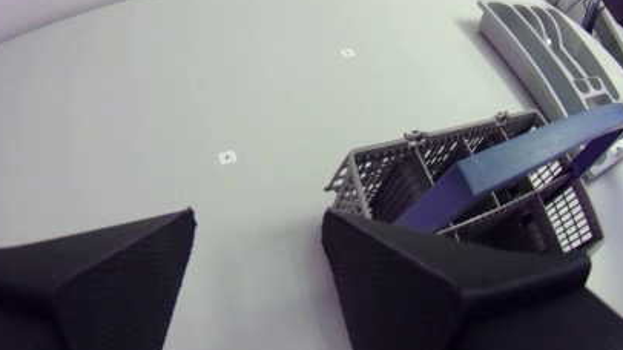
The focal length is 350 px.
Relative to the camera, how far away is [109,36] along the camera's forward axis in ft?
1.418

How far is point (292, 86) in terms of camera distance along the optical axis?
1.383ft

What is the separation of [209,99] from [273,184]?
137 mm

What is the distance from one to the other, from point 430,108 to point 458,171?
1.068 feet

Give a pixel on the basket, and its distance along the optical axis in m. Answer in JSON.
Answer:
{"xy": [458, 181], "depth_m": 0.135}

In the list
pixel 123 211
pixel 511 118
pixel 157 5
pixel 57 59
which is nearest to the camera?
pixel 511 118

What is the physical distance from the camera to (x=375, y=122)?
0.410 m

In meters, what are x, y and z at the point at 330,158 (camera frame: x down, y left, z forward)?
(-0.017, -0.021, 0.375)

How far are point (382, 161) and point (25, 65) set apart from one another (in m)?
0.532

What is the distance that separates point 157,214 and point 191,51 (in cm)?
24.0

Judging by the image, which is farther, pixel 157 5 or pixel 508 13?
pixel 508 13

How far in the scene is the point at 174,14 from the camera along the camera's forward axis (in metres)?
0.471

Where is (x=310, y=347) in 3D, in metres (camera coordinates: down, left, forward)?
(0.150, -0.004, 0.277)

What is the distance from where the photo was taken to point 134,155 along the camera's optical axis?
342 millimetres

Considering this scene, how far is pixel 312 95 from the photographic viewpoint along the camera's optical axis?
417 millimetres

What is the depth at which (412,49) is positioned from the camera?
19.42 inches

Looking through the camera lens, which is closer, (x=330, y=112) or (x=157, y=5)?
(x=330, y=112)

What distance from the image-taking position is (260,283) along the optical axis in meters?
0.300
